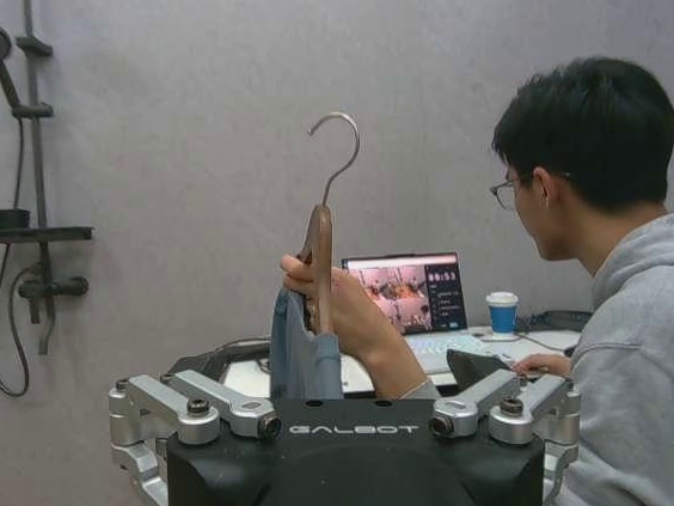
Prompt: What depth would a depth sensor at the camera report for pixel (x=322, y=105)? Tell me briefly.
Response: Its depth is about 4.8ft.

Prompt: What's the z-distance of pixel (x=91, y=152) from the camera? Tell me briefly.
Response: Depth: 4.6ft.

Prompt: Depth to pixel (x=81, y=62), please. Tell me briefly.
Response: I'd say 4.5ft.

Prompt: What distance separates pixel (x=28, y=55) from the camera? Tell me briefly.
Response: Estimated at 4.3ft.

